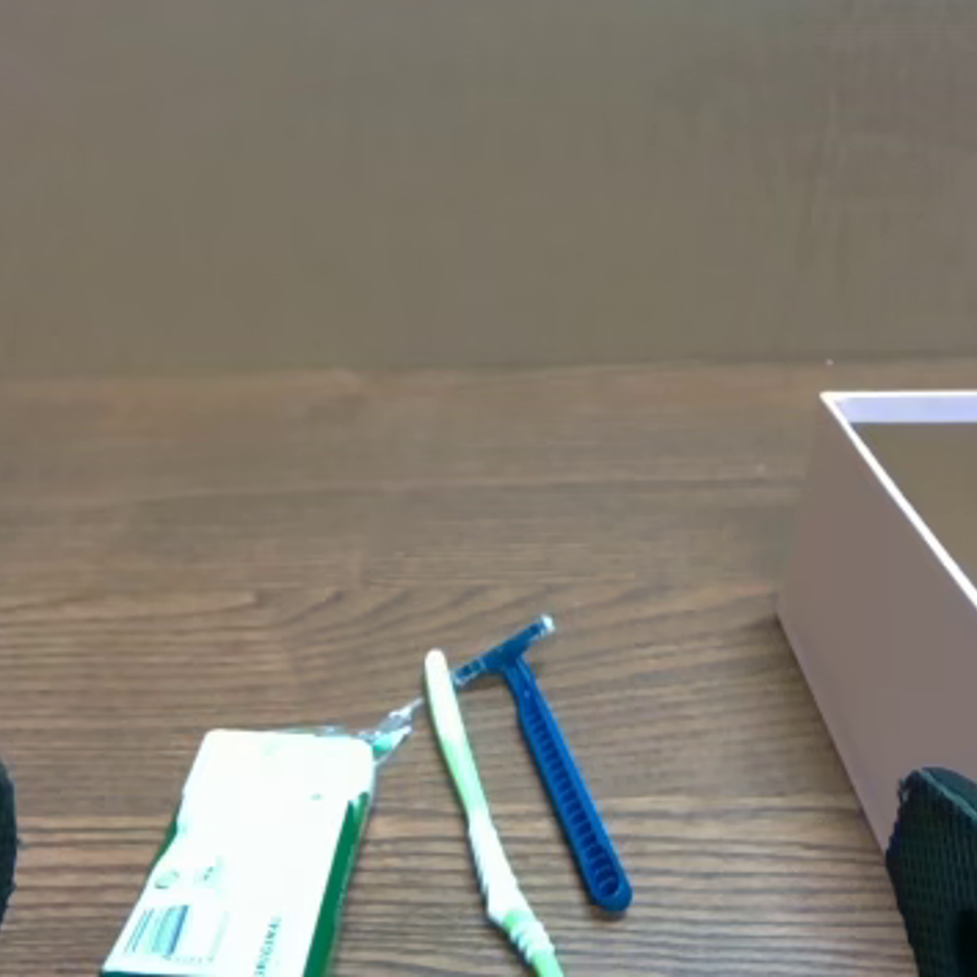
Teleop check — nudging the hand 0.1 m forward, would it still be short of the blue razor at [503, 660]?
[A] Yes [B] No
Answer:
[A]
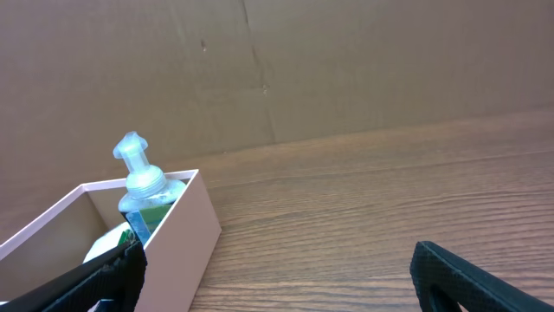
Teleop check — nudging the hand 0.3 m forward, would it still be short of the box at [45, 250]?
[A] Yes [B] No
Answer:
[B]
